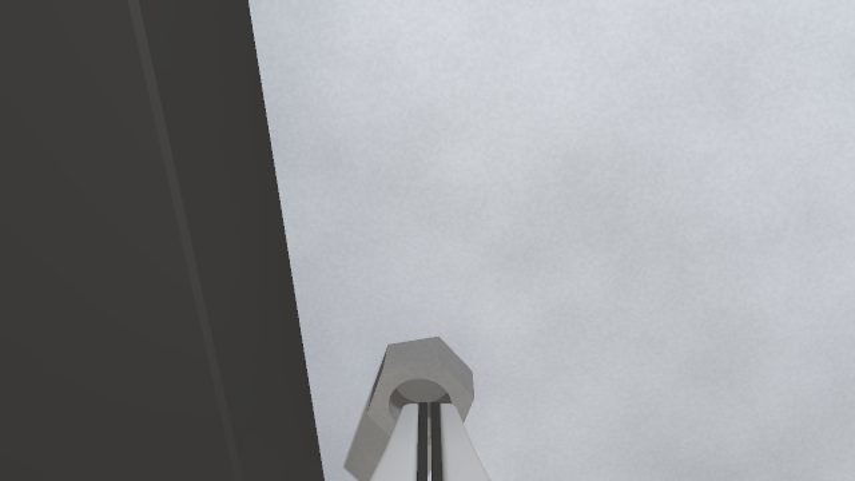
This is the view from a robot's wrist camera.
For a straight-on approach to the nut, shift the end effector 0.1 cm to the left and 0.7 cm up.
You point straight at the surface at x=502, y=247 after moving 1.5 cm to the right and 2.8 cm up.
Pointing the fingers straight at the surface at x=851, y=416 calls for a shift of 9.2 cm to the right and 1.0 cm down.
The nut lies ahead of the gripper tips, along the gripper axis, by 0.5 cm.
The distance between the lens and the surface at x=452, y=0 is 9.3 cm.
